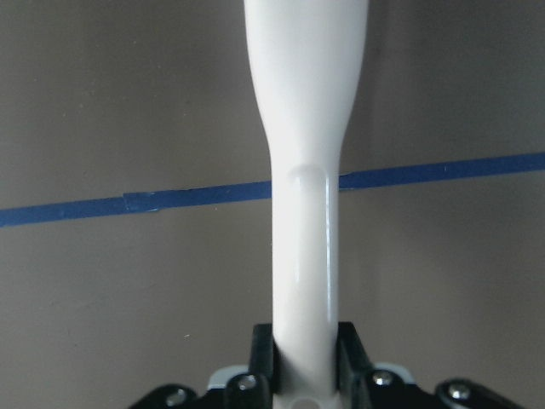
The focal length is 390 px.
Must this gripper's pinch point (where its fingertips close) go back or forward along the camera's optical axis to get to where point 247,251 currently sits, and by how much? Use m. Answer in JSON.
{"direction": "forward", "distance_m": 0.063}

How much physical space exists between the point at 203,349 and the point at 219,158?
122 millimetres

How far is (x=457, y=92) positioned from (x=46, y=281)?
246 mm

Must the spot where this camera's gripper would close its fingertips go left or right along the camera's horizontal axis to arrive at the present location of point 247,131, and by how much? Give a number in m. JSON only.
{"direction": "left", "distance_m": 0.026}

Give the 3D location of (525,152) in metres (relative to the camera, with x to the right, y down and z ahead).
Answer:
(0.132, -0.026, 0.209)

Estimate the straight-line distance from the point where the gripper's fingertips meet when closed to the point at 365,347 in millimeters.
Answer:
103

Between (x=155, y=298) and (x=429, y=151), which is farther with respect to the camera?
(x=155, y=298)

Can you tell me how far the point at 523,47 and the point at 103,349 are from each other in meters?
0.286

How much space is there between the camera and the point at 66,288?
0.744 feet

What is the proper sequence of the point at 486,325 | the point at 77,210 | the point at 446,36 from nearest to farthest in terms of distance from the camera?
the point at 446,36 → the point at 77,210 → the point at 486,325

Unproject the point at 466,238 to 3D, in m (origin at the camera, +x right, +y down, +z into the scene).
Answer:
(0.108, 0.021, 0.225)

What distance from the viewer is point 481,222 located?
22.2cm

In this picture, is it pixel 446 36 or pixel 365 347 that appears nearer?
pixel 446 36

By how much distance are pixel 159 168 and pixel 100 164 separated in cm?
3.0

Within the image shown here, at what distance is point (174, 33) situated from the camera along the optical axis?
7.23 inches

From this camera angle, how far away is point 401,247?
0.225m

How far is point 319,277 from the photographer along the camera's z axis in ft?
0.448

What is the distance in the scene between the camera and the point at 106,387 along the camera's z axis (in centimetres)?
25.1

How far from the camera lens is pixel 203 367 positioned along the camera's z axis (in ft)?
0.813

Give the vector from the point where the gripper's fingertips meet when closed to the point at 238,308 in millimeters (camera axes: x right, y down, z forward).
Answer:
(-34, 3, 75)

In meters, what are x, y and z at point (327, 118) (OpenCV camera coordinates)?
(0.017, -0.028, 0.132)

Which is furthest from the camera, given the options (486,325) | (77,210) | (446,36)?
(486,325)

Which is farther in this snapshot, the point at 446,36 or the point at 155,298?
the point at 155,298

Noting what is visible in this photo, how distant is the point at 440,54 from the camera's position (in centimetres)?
19.1

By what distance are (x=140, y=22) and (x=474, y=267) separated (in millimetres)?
222

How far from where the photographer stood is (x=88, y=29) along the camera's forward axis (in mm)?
182

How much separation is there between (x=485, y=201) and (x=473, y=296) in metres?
0.061
